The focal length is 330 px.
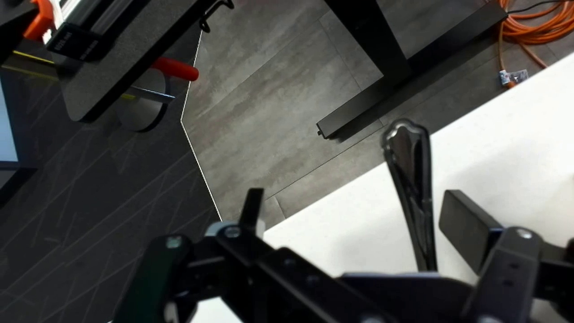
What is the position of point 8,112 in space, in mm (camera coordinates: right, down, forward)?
(-1914, -343, 2247)

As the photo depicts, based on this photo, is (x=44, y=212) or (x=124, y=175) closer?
(x=124, y=175)

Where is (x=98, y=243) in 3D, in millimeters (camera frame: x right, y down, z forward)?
(-1038, 443, 1795)

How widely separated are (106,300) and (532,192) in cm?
205.8

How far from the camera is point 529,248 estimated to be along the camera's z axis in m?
0.106

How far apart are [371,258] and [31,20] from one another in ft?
1.222

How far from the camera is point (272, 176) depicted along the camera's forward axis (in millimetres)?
1275

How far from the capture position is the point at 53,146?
2.060m

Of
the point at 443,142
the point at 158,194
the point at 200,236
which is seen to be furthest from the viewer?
the point at 158,194

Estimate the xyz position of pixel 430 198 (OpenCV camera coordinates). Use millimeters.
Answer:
(54, 14, 127)

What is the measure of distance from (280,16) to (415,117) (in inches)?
25.68

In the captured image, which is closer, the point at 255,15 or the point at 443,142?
the point at 443,142

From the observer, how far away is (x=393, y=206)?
18.5 cm

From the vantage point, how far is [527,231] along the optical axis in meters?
0.115

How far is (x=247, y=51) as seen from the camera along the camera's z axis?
4.404 feet

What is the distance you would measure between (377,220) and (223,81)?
1.310 metres

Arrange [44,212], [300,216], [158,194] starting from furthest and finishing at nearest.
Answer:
[44,212] → [158,194] → [300,216]

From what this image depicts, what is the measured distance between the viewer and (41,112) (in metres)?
2.157

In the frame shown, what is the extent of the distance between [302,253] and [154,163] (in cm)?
154.1

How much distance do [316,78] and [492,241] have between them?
1115 mm

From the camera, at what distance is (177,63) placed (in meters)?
0.448

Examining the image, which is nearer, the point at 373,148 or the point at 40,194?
the point at 373,148

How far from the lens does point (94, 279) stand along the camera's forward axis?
5.909 ft
